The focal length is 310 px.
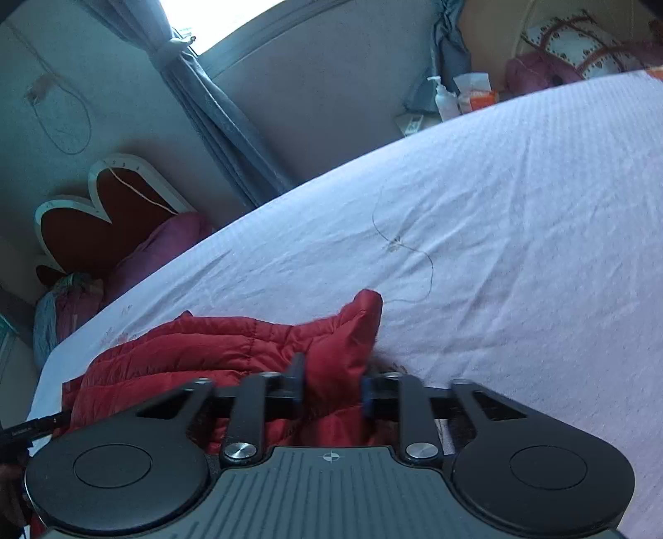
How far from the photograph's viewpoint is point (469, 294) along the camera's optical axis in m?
0.150

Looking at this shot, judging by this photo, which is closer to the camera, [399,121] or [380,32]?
[380,32]

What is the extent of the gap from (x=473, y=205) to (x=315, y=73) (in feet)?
3.028

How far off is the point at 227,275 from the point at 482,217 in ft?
0.723

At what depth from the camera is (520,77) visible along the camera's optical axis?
26.55 inches

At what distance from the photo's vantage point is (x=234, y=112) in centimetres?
81.6

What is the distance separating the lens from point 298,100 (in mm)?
892

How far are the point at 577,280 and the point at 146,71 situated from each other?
3.990ft

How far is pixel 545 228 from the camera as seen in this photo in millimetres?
143

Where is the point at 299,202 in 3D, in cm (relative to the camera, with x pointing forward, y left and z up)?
(28.5, 3.0, 8.1)

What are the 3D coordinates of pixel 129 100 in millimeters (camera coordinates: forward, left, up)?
(778, 733, 679)

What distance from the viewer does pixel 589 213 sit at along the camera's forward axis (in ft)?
0.424

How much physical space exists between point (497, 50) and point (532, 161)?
2.999 feet

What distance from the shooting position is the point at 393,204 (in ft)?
0.716

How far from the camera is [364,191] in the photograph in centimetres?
24.5

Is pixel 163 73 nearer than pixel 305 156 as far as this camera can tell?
Yes

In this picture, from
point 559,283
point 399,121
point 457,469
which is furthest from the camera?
point 399,121

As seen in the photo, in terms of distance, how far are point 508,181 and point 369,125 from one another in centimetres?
94.2

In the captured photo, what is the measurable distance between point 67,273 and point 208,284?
63.95 inches

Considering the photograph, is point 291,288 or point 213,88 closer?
point 291,288

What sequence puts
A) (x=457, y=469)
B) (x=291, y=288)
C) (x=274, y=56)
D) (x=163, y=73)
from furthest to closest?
(x=274, y=56) → (x=163, y=73) → (x=291, y=288) → (x=457, y=469)

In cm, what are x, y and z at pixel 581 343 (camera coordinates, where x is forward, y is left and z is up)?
(10.4, -11.3, -2.5)

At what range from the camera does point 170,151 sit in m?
0.975
